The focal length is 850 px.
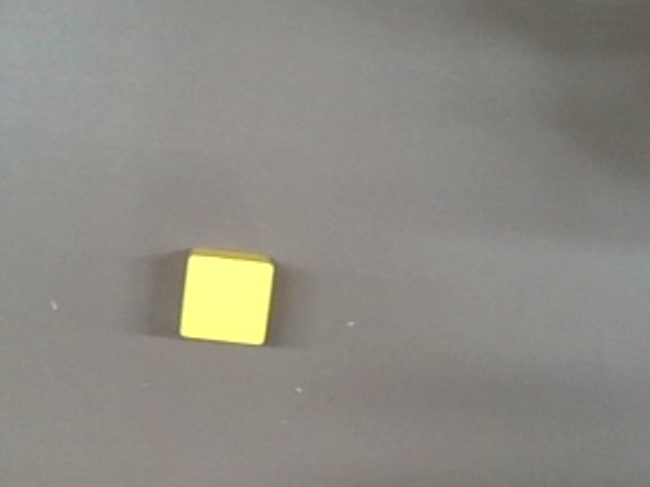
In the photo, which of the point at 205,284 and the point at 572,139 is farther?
the point at 572,139

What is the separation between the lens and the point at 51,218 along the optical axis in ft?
1.729

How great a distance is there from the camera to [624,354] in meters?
0.581

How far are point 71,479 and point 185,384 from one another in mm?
101

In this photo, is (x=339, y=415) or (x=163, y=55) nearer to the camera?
(x=163, y=55)

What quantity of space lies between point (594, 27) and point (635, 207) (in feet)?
0.381

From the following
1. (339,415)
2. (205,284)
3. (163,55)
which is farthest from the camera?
(339,415)

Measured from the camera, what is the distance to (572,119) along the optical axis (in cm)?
56.2

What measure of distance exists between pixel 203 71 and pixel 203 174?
0.062 m

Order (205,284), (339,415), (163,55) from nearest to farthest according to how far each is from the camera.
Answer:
(205,284), (163,55), (339,415)

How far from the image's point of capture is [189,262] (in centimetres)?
49.4

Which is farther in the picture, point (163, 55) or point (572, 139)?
point (572, 139)

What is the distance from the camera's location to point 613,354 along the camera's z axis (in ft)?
1.903

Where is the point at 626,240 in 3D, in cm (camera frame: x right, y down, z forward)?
(19.4, -0.1, 57.4)

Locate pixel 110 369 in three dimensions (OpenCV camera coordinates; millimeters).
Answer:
(-140, 82, 540)

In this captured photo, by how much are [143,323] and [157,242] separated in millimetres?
53

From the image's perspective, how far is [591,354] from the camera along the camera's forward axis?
57.8 centimetres

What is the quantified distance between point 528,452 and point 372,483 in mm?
108

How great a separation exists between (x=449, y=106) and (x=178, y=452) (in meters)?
0.283

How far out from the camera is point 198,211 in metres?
0.538

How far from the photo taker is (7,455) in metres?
0.536

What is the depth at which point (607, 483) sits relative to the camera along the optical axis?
0.588 metres

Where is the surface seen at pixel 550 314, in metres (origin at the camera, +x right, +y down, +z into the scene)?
(0.147, 0.048, 0.572)
